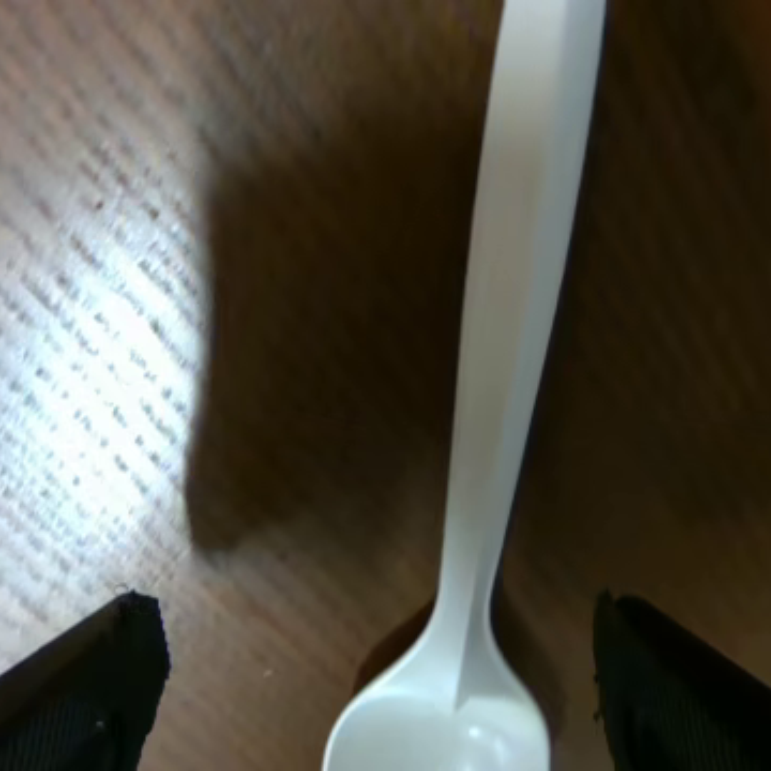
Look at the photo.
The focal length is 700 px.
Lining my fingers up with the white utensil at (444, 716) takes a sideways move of 1.3 cm to the right.
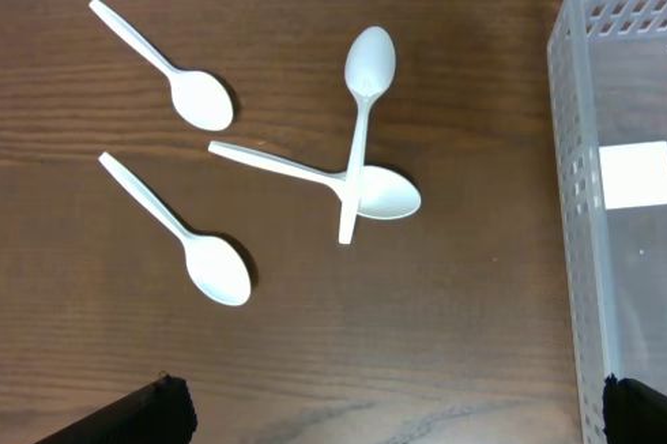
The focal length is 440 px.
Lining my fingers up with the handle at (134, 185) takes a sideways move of 19.8 cm to the left.
